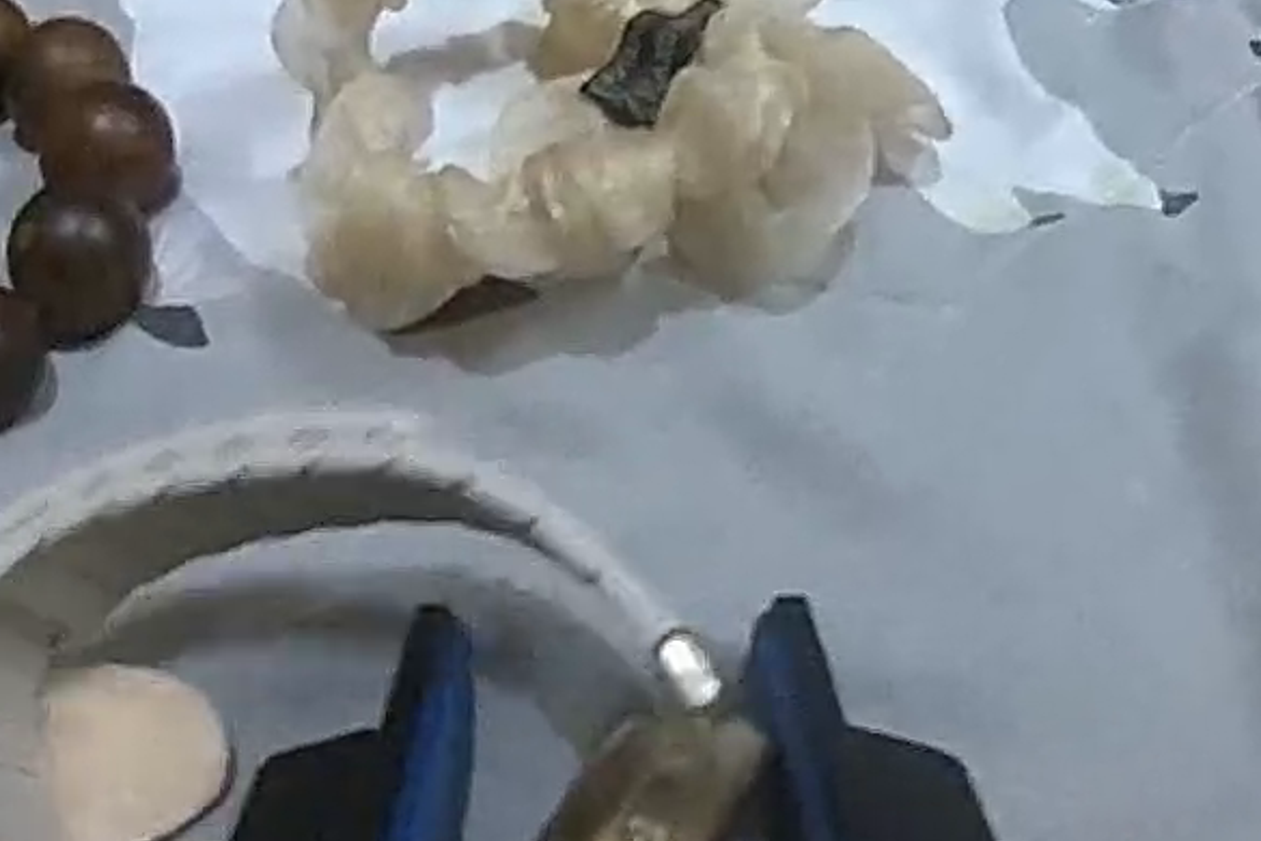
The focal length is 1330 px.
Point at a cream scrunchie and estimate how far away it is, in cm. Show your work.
Location: (785, 115)
Endpoints: (315, 119), (898, 60)
Size in the image = √((898 − 315)² + (119 − 60)²) = 586 px
True size ≈ 7.4 cm
Distance = focal length × true size / size in the image = 1330 × 7.4 / 586 = 16.8 cm
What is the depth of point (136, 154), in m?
0.168
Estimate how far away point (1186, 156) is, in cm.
18.3
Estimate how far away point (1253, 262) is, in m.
0.169
